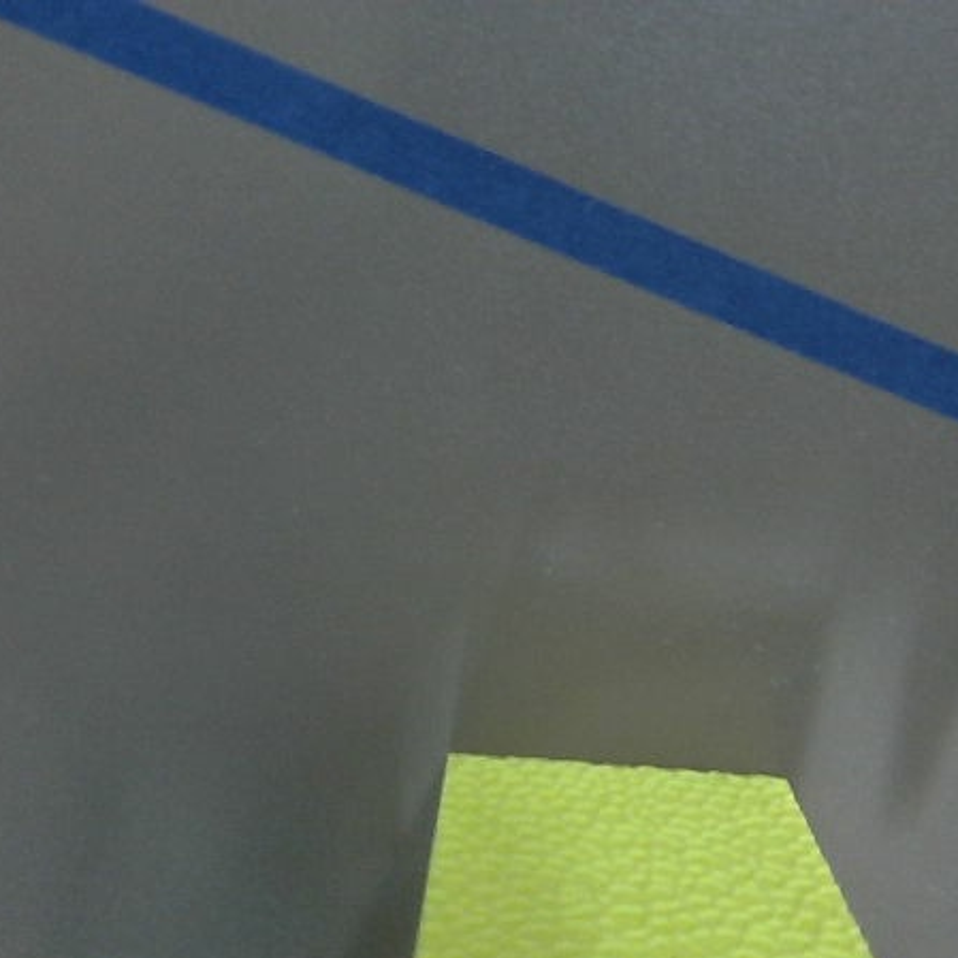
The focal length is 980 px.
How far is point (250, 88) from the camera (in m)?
0.15
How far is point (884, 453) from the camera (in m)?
0.16
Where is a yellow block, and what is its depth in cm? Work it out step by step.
Position in the image: (604, 895)
Endpoints: (427, 889), (837, 889)
Size in pixels = 837 - 427 = 410 px
Actual size ≈ 6.0 cm
Distance from the camera = focal length * actual size / size in pixels = 980 * 6.0 / 410 = 14.3 cm
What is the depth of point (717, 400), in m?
0.16
